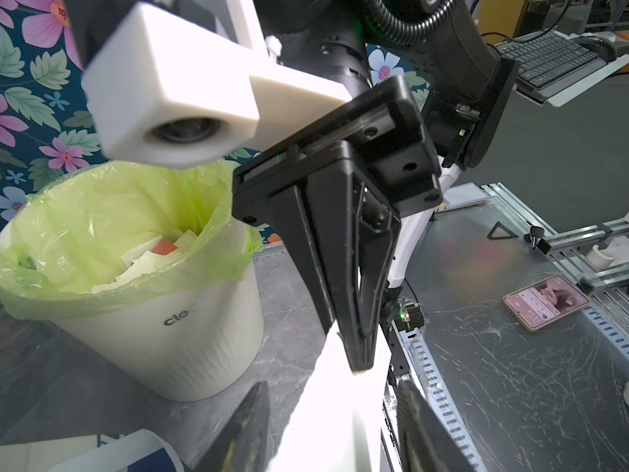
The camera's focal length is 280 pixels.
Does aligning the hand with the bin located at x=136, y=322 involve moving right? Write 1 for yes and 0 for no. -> 0
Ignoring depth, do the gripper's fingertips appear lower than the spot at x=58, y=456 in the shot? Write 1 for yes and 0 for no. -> 0.
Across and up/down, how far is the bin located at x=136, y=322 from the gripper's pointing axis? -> Left: 21.2 centimetres, then down: 12.2 centimetres.
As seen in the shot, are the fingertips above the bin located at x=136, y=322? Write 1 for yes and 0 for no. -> 0.
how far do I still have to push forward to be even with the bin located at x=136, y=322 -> Approx. 16.4 centimetres.
